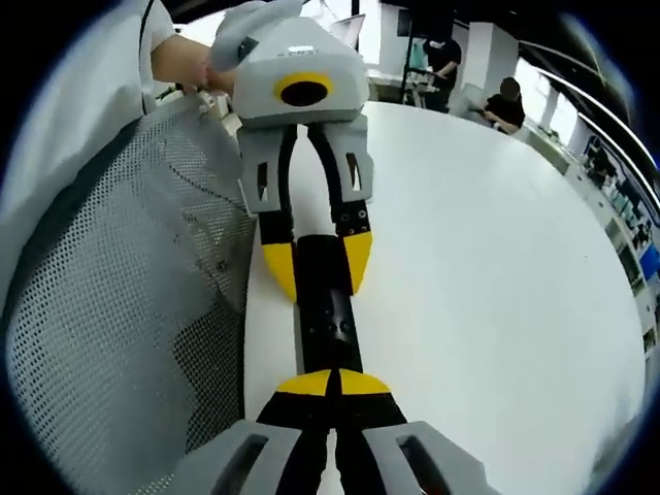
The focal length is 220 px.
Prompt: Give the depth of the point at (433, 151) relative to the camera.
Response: 35.1cm

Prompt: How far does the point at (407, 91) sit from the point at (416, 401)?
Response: 221.1cm

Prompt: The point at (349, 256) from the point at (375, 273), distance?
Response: 4.4cm

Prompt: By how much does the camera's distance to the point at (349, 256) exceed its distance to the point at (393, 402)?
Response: 8.5cm

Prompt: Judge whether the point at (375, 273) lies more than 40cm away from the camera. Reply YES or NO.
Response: NO

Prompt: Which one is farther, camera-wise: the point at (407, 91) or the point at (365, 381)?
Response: the point at (407, 91)

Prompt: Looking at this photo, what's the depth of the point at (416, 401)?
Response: 12.5cm

